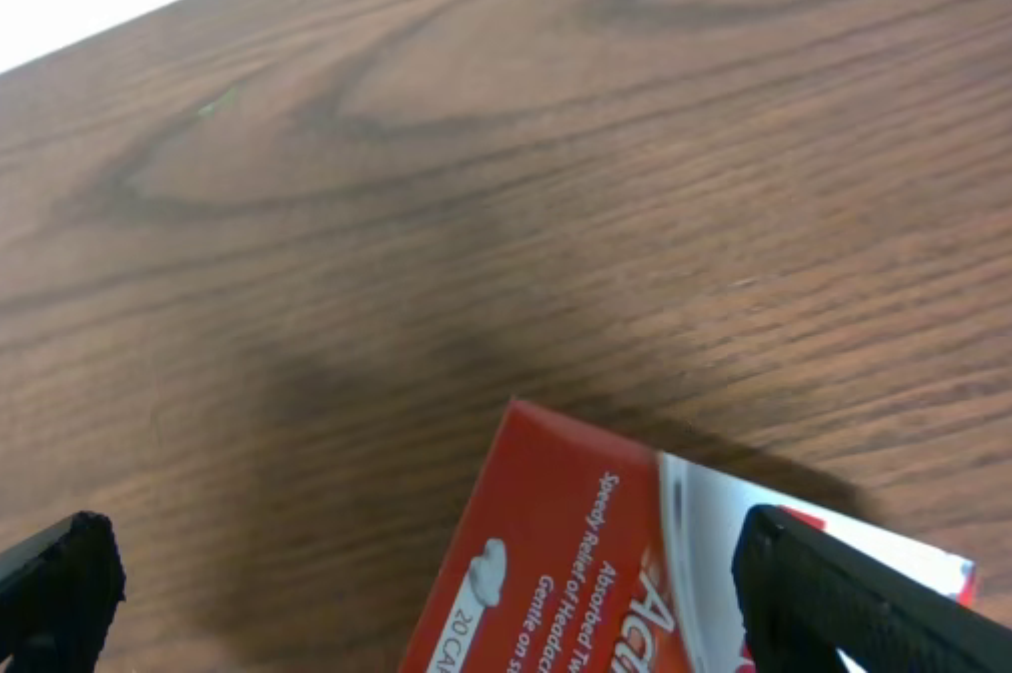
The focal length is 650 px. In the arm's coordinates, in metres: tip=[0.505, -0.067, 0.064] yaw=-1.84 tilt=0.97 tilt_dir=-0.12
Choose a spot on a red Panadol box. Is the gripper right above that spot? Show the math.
Red Panadol box: pixel (582, 585)
Where the gripper would land: (448, 577)
Offset right in the picture ≈ 0.026 m
Offset up in the picture ≈ -0.002 m
Picture right, in the arm's axes = (cos(yaw), sin(yaw)) = (cos(-1.84), sin(-1.84)) = (-0.266, -0.964)
Picture up, in the arm's axes = (-sin(yaw), cos(yaw)) = (0.964, -0.266)
Move = offset right × picture right + offset up × picture up = 0.026 × (-0.266, -0.964) + (-0.002) × (0.964, -0.266) = (-0.009, -0.025) m
New position = tip + move = (0.505, -0.067) + (-0.009, -0.025) = (0.496, -0.092) m
Distance to move = √((-0.009)² + (-0.025)²) = 0.027 m
Lined up (within 0.02 m)? 0.027 ≥ 0.02, so no
